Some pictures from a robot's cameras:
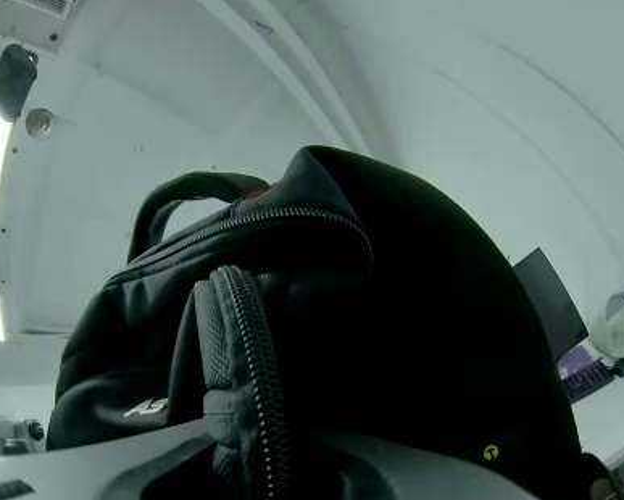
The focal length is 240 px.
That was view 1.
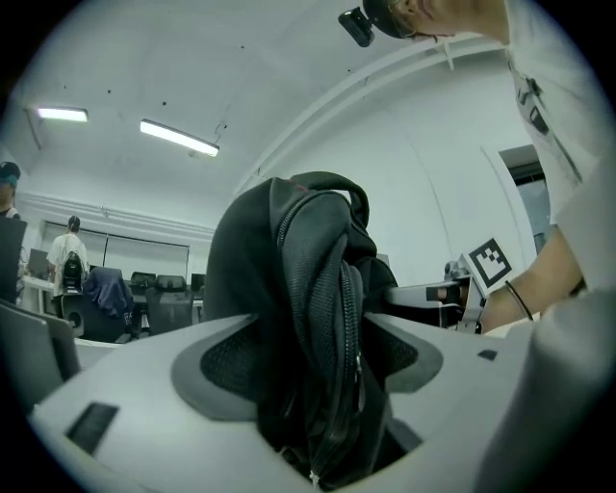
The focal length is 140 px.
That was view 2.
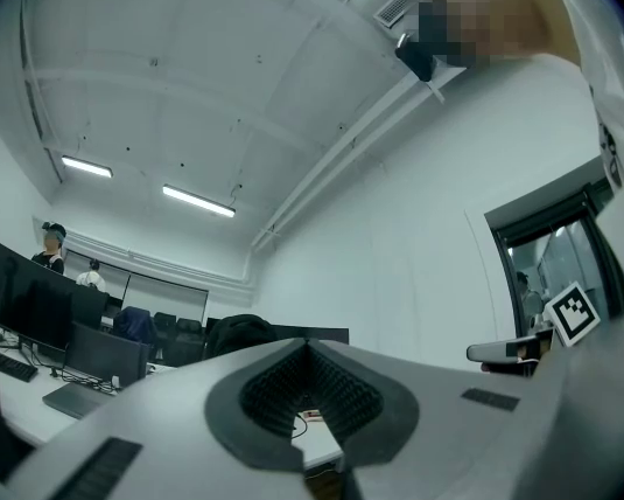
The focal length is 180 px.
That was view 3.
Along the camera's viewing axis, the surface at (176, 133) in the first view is 1.8 meters out.
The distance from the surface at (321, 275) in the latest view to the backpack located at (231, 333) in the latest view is 1.4 meters.
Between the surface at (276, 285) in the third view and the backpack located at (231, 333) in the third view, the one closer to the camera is the backpack located at (231, 333) in the third view.
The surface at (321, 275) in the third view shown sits 1.9 meters from the camera.
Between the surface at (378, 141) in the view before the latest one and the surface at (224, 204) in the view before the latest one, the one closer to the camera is the surface at (378, 141) in the view before the latest one.
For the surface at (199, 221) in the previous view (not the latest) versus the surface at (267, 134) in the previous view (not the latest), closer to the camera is the surface at (267, 134) in the previous view (not the latest).
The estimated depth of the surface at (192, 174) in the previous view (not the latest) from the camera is 2.1 meters.
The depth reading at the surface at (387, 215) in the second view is 1.0 meters.
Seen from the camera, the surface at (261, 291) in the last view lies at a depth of 3.2 meters.
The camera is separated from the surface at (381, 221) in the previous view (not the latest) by 1.1 meters.
